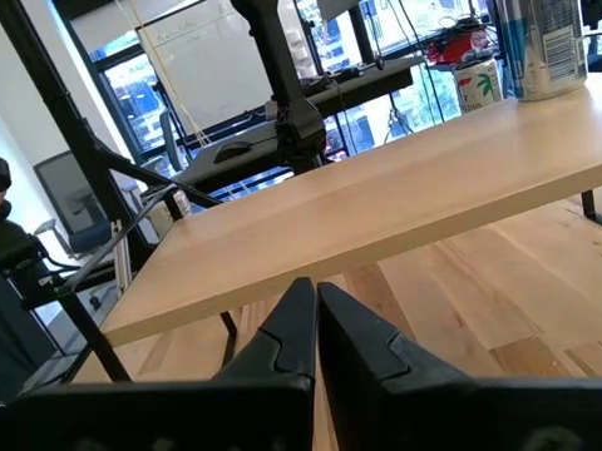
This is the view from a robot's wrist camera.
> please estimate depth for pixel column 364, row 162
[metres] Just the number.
0.350
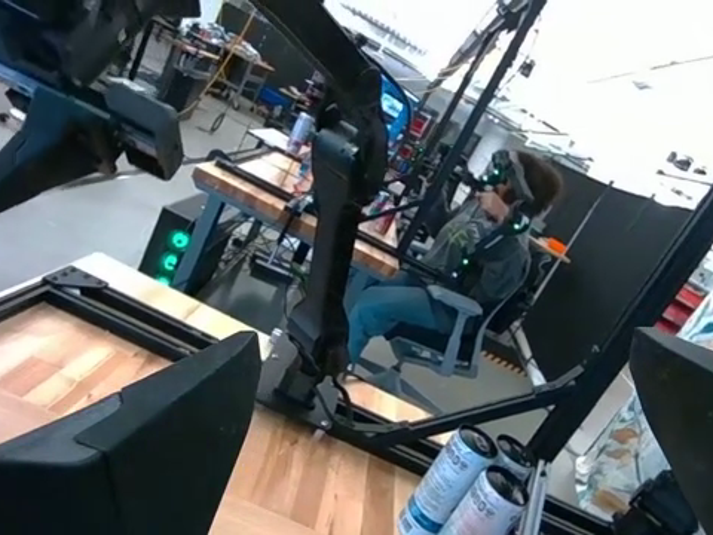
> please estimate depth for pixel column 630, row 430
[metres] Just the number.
2.526
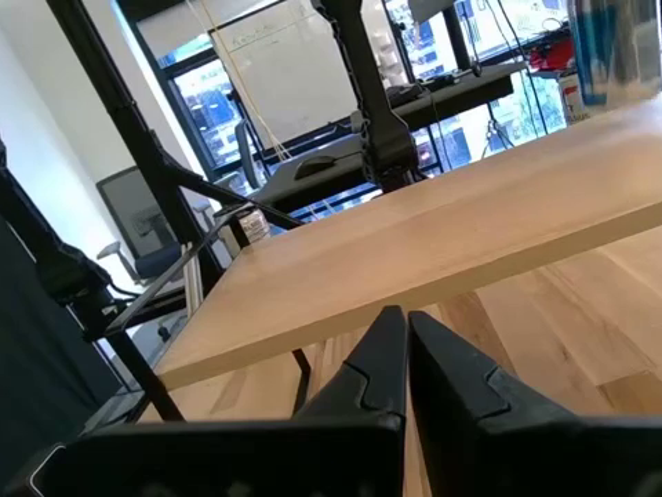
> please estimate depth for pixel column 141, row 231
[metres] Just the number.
3.702
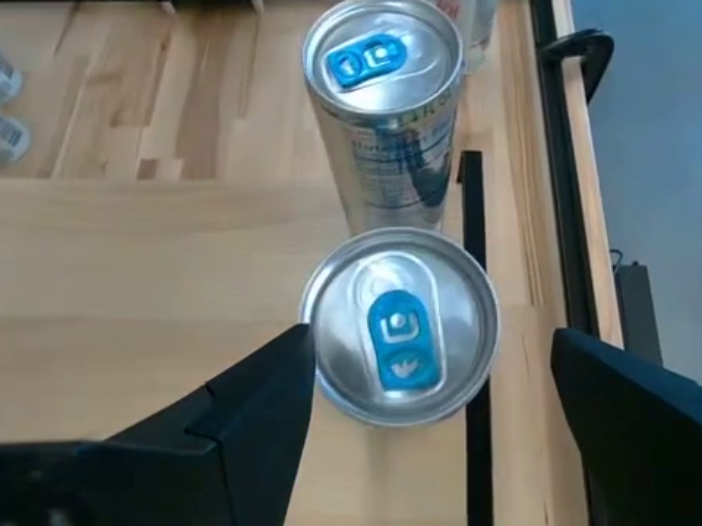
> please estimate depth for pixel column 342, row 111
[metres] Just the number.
0.150
